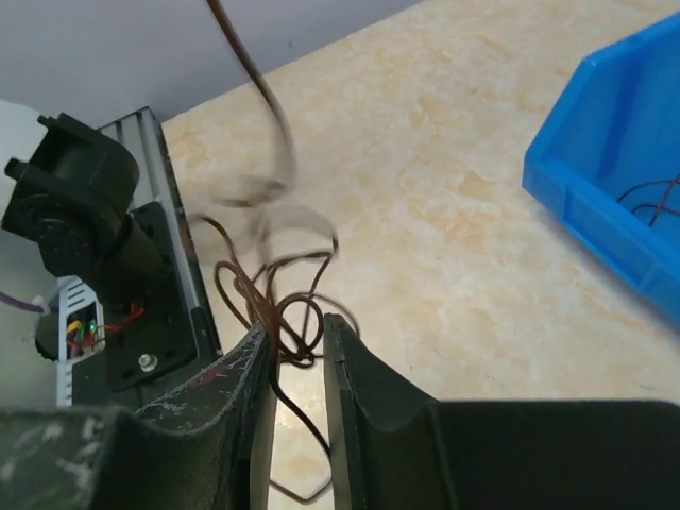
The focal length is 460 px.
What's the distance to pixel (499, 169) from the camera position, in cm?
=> 39.6 cm
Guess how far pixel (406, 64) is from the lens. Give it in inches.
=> 20.7 in
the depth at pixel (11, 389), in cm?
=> 36.1 cm
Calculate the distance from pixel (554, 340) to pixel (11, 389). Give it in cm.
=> 41.6 cm
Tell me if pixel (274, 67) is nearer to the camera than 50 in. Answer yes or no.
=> yes
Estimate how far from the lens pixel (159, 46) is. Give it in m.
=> 0.564 m
